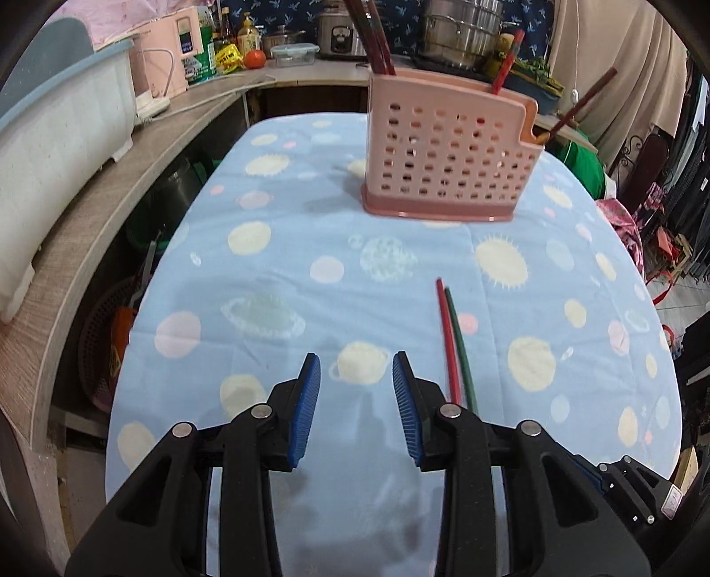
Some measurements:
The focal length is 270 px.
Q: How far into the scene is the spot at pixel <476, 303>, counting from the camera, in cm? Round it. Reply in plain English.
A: Depth: 22 centimetres.
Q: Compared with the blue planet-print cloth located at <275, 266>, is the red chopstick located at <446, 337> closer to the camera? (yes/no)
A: Yes.
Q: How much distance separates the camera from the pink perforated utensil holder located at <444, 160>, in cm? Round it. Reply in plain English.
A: Roughly 22 centimetres.
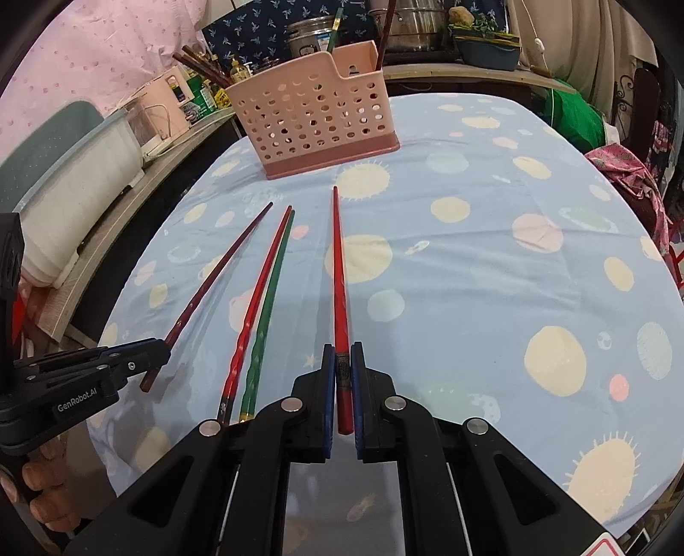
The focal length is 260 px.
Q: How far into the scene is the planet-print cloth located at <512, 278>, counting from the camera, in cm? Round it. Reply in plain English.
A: Depth: 16 centimetres.
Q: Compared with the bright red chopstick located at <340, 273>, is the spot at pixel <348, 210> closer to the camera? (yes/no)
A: No.
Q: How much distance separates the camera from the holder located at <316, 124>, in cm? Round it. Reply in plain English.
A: Roughly 27 centimetres.
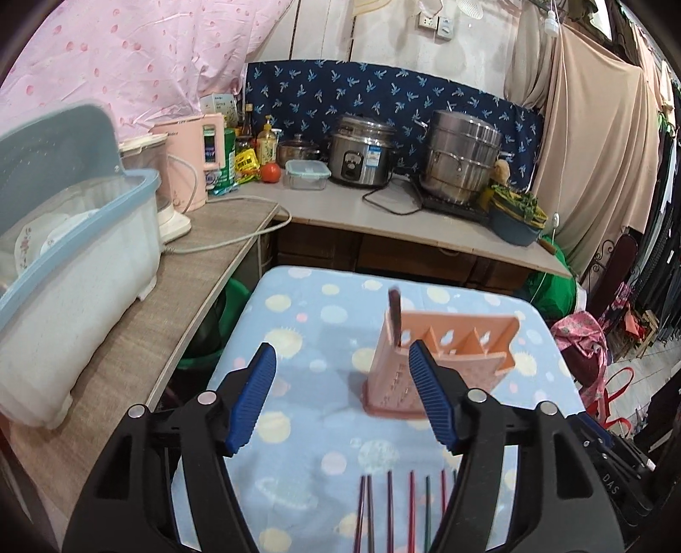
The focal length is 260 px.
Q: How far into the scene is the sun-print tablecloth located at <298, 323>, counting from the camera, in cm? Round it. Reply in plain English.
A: Depth: 44 centimetres.
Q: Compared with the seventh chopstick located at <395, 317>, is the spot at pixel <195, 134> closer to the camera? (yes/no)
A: No.
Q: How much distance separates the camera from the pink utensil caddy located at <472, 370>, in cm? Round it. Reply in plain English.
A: Roughly 25 centimetres.
